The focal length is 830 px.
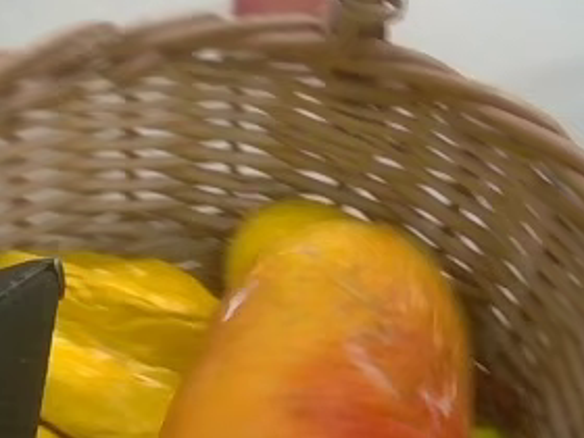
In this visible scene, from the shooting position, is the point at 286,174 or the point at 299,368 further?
the point at 286,174

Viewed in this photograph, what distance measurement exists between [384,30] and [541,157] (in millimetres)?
51

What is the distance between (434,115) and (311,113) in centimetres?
3.4

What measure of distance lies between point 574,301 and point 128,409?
11.4 centimetres

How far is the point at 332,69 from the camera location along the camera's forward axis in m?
0.220

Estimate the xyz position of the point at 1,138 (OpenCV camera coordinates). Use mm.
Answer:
(-79, -22, 220)

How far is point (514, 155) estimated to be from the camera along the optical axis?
0.686 ft

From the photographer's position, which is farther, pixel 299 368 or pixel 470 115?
pixel 470 115

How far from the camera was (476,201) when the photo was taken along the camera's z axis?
223 mm

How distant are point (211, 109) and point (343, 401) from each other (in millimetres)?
110

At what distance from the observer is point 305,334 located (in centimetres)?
16.0

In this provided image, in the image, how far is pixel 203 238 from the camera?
0.252m

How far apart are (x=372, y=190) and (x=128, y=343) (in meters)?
0.081

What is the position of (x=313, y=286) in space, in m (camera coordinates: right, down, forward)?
(0.005, 0.014, 0.175)

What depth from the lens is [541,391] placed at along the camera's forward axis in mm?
219

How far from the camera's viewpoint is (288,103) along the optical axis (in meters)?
0.229

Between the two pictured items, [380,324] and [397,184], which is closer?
[380,324]

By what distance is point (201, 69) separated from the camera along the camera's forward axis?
0.738 feet

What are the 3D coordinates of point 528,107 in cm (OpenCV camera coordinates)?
(5.8, -2.8, 20.6)

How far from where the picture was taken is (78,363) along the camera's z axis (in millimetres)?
212

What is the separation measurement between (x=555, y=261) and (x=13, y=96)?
0.147m
